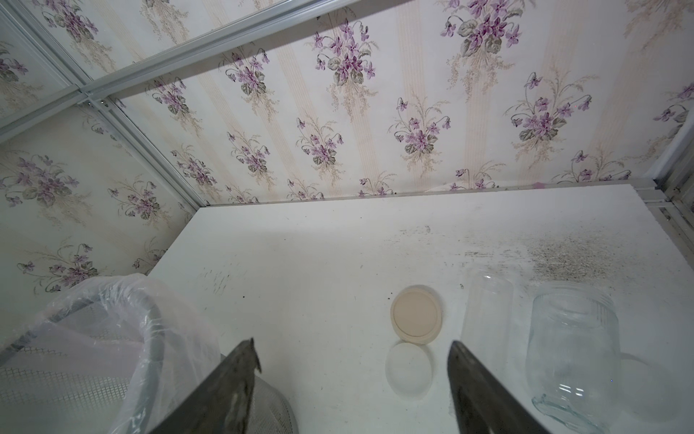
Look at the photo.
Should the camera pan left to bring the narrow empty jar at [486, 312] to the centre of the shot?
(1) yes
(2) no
2
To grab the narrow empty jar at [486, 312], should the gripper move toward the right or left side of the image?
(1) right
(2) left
1
